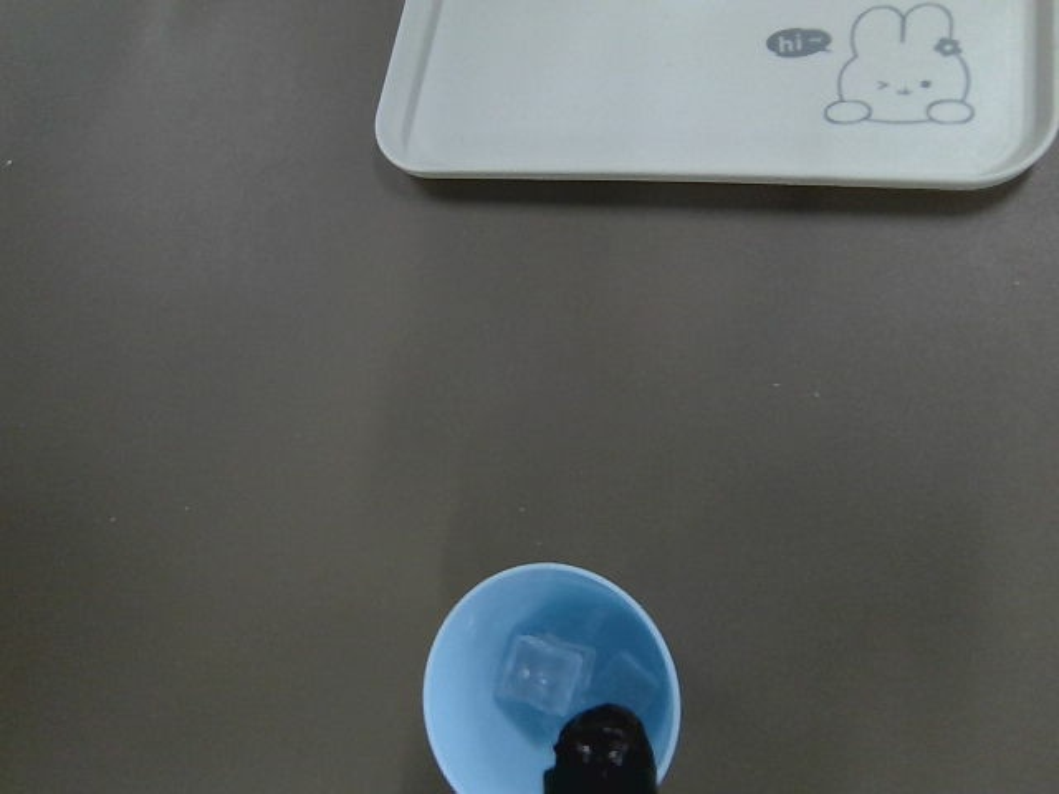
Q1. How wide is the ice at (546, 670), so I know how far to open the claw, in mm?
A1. 31 mm

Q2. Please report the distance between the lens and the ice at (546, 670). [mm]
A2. 282 mm

